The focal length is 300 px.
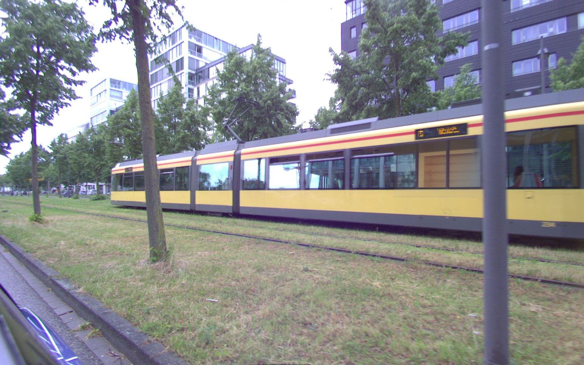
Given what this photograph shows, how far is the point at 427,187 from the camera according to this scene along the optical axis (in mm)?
7978

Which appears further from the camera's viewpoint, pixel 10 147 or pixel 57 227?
pixel 10 147

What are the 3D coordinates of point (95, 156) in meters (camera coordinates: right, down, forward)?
(-24.68, -3.16, 38.98)

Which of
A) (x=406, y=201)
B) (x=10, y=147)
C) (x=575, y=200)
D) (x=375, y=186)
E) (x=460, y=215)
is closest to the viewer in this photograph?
(x=575, y=200)

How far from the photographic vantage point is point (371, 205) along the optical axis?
29.0 ft

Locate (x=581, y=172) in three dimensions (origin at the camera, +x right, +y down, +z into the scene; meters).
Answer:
(6.25, -0.20, 6.45)

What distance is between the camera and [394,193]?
8.40 meters

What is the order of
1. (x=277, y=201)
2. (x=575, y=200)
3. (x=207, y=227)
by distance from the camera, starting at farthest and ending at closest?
(x=277, y=201) → (x=207, y=227) → (x=575, y=200)

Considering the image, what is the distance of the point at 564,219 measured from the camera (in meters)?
6.09

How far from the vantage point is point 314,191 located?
1022 cm

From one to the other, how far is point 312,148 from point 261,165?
2.68 meters

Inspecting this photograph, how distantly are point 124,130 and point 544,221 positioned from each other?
1304 inches

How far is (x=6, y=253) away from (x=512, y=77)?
31.8 feet

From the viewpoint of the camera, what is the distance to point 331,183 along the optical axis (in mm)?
9960

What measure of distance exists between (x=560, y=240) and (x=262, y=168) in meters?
8.94

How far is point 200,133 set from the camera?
3018cm

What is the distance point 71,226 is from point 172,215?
4.58 m

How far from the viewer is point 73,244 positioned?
7.22 m

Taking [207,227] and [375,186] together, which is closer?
[375,186]

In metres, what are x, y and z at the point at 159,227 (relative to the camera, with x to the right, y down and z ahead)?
(-4.56, 1.62, 10.84)

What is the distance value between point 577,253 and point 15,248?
11765 millimetres

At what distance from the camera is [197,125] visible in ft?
85.9
